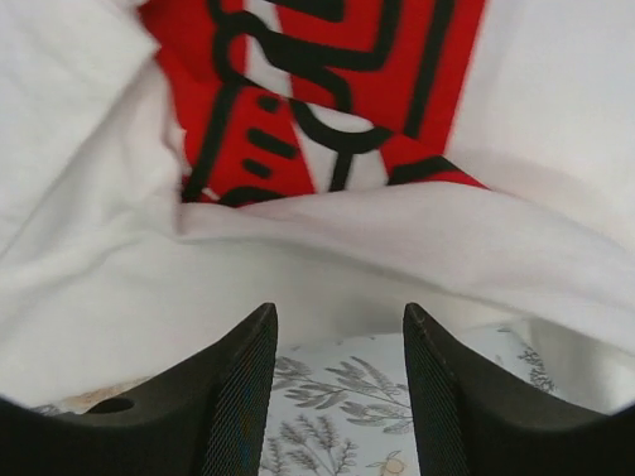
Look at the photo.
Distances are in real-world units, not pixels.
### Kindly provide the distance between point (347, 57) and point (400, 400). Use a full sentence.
Taking depth into account, point (347, 57) and point (400, 400) are 15.2 cm apart.

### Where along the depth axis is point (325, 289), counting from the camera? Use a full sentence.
The distance between the lens and point (325, 289) is 21.3 cm.

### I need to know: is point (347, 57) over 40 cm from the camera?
nope

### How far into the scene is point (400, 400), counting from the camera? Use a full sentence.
Point (400, 400) is at a depth of 22.9 cm.

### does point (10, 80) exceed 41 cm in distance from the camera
nope

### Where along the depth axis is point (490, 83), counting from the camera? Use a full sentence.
As far as I can tell, point (490, 83) is 18.0 cm from the camera.

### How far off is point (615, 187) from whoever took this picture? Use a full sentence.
Point (615, 187) lies at roughly 18.5 cm from the camera.

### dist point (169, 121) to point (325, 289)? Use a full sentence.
The segment joining point (169, 121) and point (325, 289) has a length of 9.2 cm.

